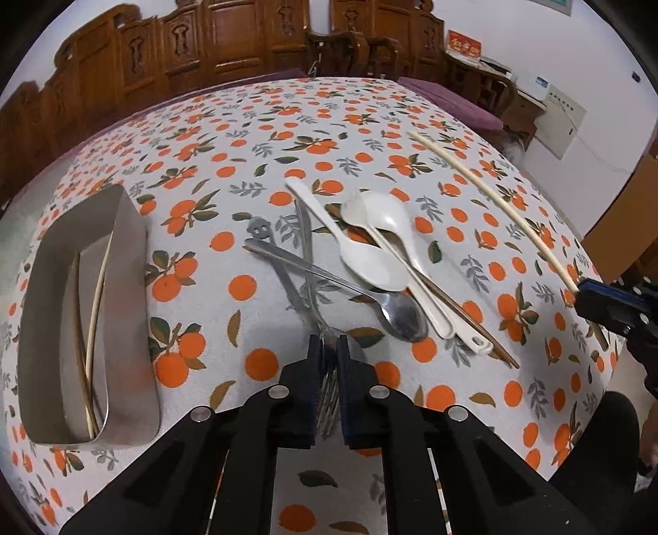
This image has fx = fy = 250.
Q: How far apart are the surface at column 502, row 386 and the surface at column 303, row 371 in real space, point to point?
A: 152 millimetres.
Q: Estimate the distance from the camera to the surface at column 369, row 161.
A: 265 millimetres.
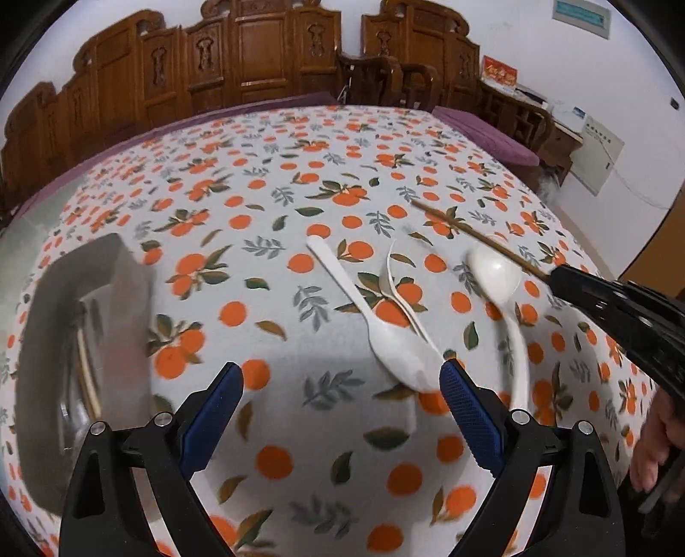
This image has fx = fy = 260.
Q: How far apart are the surface at column 174, row 263 and the surface at column 422, row 321 in real space, point to point?
A: 215 millimetres.
Q: Estimate the distance from the camera to the surface at column 422, row 321.
A: 186 millimetres.
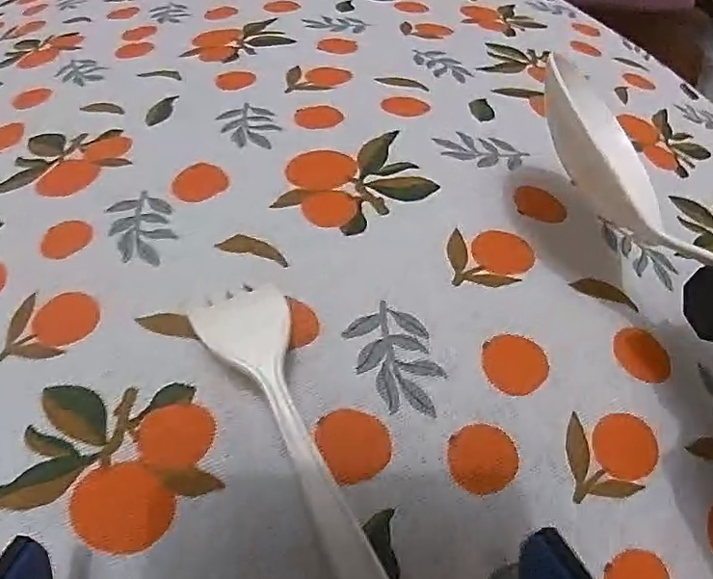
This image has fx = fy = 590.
Q: How far apart are the surface at column 661, row 53 and the surface at column 597, row 200 in real space, point to point?
A: 985 millimetres.
Q: Estimate the distance from the camera to the surface at column 72, row 222.
A: 194 millimetres.
